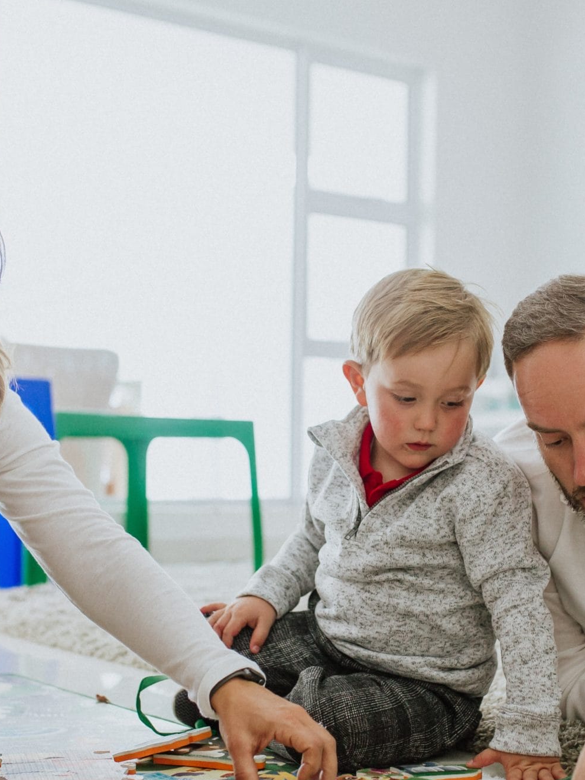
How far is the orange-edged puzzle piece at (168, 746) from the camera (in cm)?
147.5
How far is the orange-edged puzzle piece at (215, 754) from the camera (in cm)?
144.2
